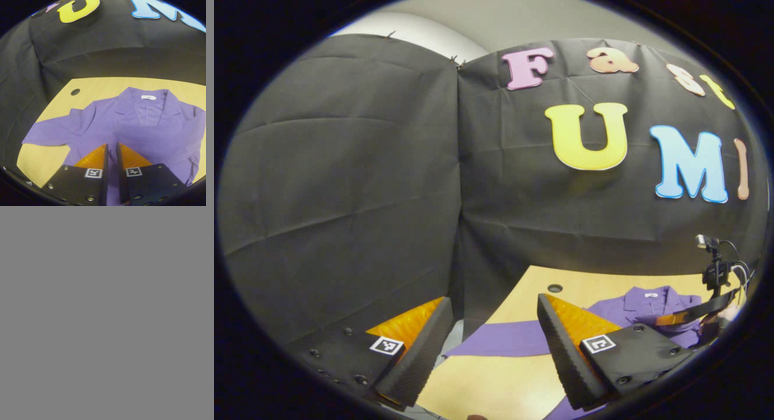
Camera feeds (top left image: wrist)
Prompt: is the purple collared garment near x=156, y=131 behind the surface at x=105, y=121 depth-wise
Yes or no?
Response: No.

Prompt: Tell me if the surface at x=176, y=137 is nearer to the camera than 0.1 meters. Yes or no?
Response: No.

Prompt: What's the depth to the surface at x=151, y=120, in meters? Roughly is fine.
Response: About 0.25 meters from the camera.

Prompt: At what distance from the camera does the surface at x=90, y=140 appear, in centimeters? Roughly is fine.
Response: About 25 centimeters.

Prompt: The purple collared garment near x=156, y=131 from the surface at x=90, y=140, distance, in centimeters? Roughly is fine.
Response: Roughly 19 centimeters in a straight line.

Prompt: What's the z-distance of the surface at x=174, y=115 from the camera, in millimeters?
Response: Around 226 millimeters.

